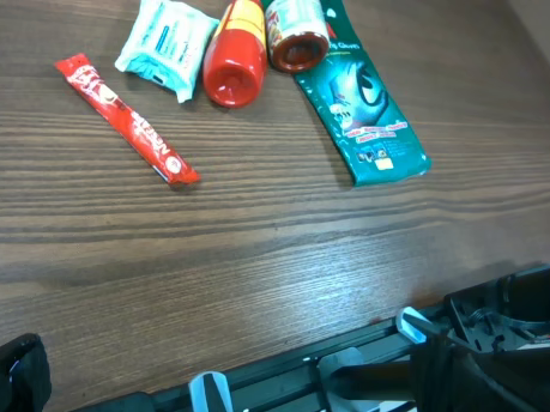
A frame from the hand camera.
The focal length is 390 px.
Forward gap along the approach axis between gripper tips and the red sachet?
0.259 metres
How far left or right should I steer the arm to line up with the red sachet?
left 0.088 metres
Would the gripper have to move left or right to meet the packet @ column 164, row 48?
left
How far must the end effector move forward until its tips are level with the packet @ column 164, row 48?
0.315 metres
how far up or down should you move the gripper, in its own frame, to line up on the packet @ column 164, row 48?
up 0.054 metres
